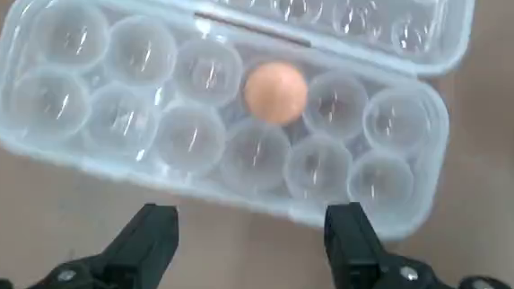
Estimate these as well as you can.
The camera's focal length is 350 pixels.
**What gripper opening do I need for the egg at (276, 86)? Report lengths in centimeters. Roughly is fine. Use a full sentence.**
The width of the egg at (276, 86) is 4 centimeters.

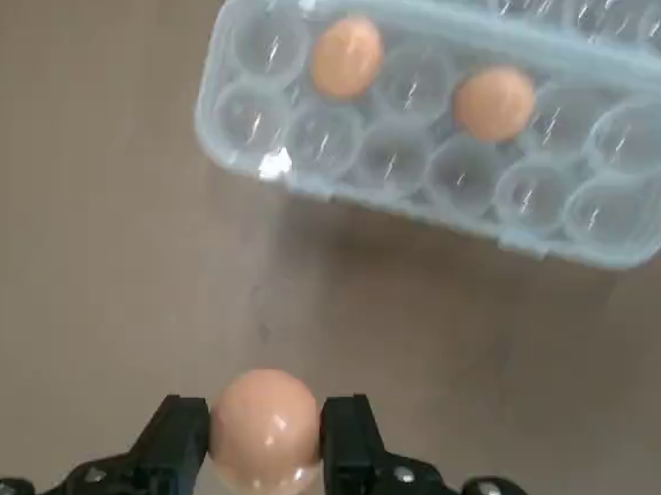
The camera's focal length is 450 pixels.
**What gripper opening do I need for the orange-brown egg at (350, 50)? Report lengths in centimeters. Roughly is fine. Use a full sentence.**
The width of the orange-brown egg at (350, 50) is 4 centimeters.

